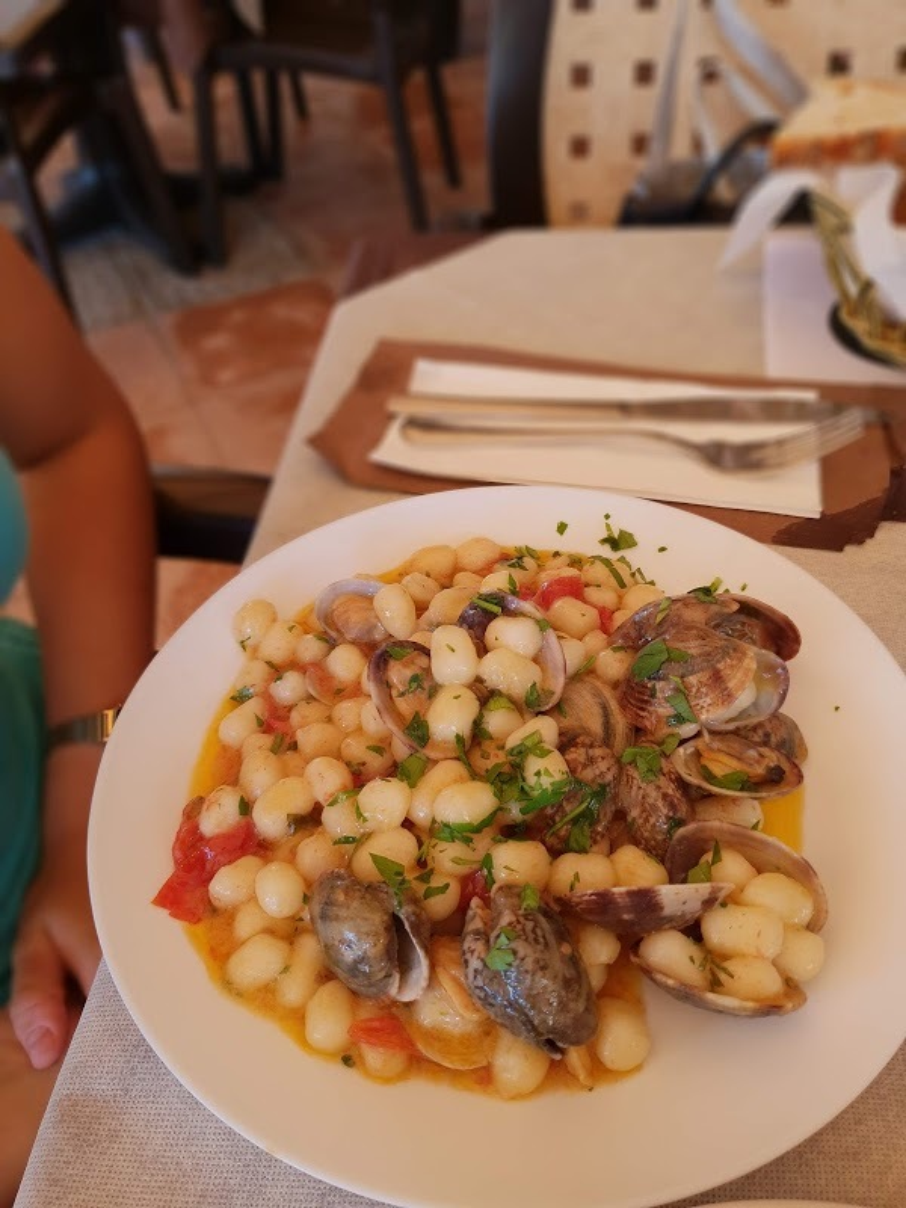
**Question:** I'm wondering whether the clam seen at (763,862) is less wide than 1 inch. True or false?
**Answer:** False

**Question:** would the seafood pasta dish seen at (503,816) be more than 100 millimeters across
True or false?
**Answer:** True

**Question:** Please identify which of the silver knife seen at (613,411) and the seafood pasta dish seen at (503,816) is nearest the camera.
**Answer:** The seafood pasta dish

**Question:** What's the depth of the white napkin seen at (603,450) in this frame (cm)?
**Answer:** 61.3 centimeters

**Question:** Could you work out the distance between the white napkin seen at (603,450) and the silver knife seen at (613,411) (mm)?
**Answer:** 32 millimeters

